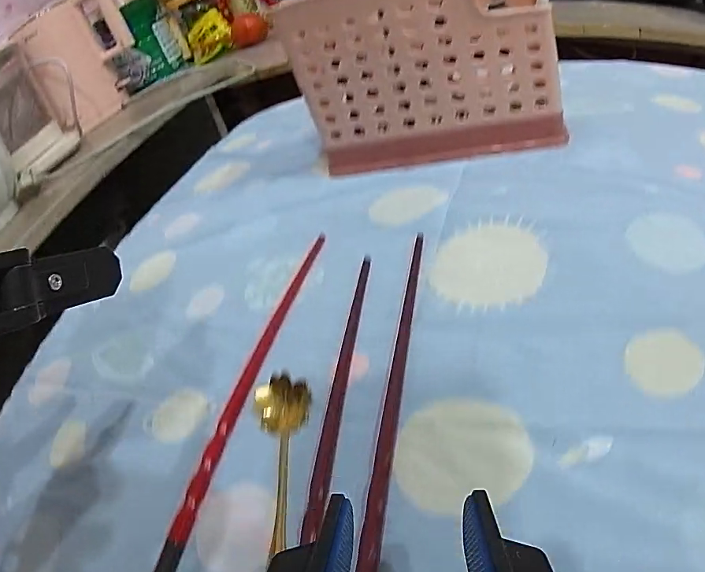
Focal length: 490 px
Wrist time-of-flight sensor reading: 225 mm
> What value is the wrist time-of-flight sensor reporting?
The wrist time-of-flight sensor is reporting 225 mm.
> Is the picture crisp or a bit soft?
A bit soft and grainy.
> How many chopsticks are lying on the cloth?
Three.
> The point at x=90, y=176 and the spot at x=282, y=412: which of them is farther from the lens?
Of the point at x=90, y=176 and the spot at x=282, y=412, the one with the larger depth is the point at x=90, y=176.
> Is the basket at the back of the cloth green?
No, it's pink.
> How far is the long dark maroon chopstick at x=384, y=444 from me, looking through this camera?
The range from the camera to the long dark maroon chopstick at x=384, y=444 is 18.4 cm.
